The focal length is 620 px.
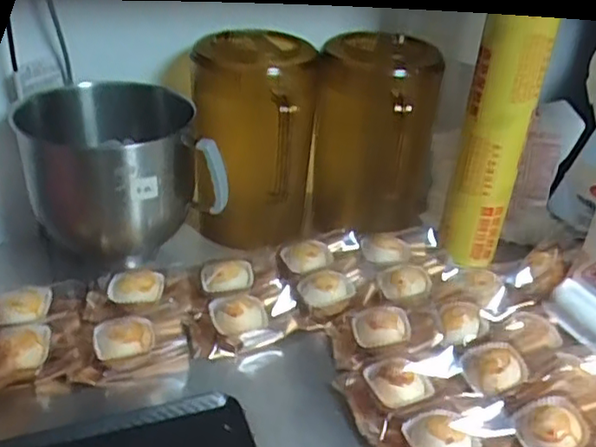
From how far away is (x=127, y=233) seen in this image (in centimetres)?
86.7

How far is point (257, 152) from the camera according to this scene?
90.2 centimetres

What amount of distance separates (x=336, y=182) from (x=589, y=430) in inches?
21.27

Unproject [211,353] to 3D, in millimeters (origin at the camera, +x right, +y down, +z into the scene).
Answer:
(-105, 159, 758)

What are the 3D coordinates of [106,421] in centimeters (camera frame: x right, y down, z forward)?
(-19.9, 20.5, 64.6)

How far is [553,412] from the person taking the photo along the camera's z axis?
2.108 feet

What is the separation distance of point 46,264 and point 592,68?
0.84 metres

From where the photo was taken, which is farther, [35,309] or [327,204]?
[327,204]

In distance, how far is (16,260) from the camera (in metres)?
1.02

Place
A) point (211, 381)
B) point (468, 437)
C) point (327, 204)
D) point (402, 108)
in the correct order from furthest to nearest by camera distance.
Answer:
point (327, 204) > point (402, 108) > point (211, 381) > point (468, 437)

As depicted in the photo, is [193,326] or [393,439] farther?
[193,326]

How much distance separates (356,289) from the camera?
85.7 cm

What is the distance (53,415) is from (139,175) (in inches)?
12.10

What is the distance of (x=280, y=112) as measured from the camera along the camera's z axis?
2.731 ft

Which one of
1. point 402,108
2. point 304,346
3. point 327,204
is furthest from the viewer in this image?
point 327,204

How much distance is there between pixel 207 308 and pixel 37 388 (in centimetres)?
21.9

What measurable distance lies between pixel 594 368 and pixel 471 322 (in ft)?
0.48

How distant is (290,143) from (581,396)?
0.49 metres

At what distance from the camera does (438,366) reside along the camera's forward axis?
2.279 ft

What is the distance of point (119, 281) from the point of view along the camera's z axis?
0.83 m

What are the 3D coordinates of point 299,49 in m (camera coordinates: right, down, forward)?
(0.002, -0.257, 0.924)

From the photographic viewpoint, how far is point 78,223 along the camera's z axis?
0.85 meters
